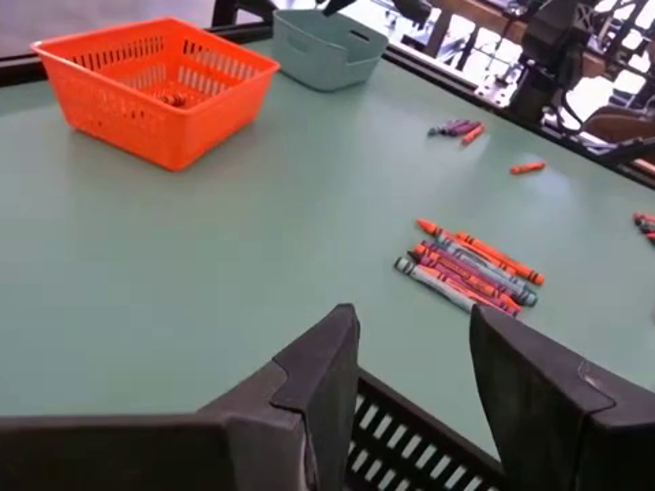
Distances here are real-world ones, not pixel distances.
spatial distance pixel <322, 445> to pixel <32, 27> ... 111.2 inches.
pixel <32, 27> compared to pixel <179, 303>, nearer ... Pixel <179, 303>.
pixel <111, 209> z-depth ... 11.9 inches.
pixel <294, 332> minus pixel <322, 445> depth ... 7.6 inches.
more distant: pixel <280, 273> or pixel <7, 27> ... Pixel <7, 27>.
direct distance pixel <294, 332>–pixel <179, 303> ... 2.6 inches.
